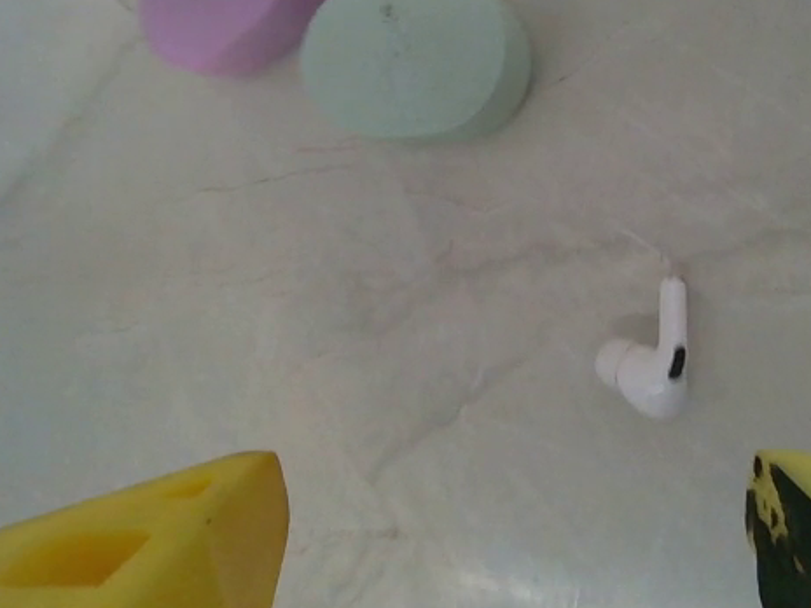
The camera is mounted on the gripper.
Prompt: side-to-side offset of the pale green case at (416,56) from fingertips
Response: left: 2.3 cm

